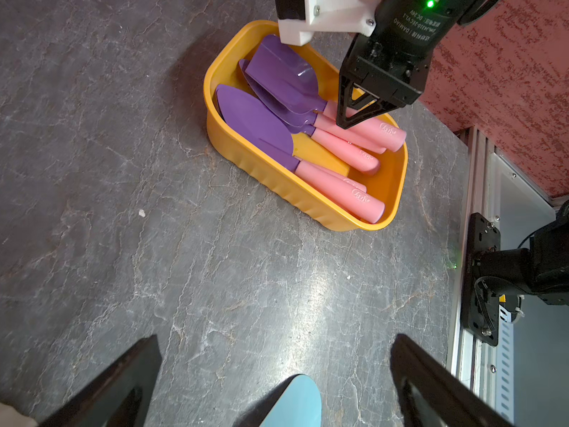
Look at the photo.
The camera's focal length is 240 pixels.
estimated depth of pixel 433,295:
36.9 centimeters
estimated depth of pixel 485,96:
50.4 centimeters
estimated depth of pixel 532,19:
39.7 centimeters
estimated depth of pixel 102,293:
19.7 centimeters
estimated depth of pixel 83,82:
23.2 centimeters
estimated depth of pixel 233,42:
24.5 centimeters
